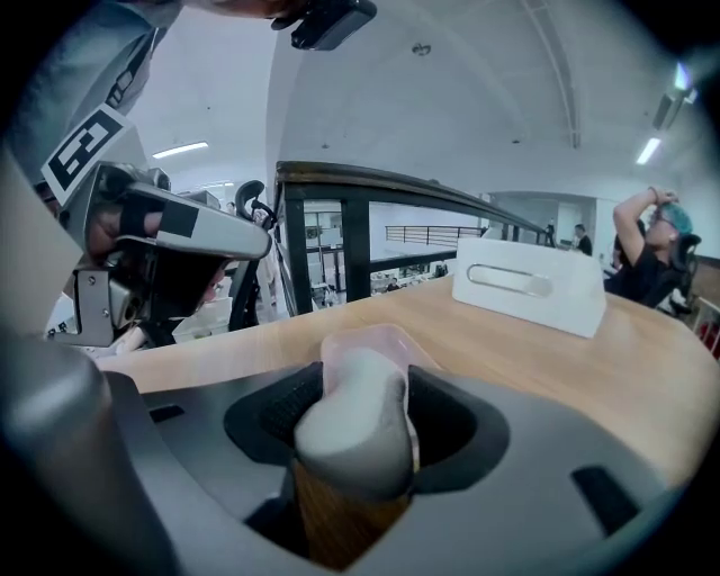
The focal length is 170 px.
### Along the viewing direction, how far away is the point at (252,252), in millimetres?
104 mm.

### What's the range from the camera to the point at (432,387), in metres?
0.06 m.

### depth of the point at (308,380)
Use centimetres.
8 cm.

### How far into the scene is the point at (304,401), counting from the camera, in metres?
0.07 m.

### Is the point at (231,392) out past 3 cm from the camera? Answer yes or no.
Yes.

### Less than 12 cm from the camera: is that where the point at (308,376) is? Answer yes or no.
Yes.

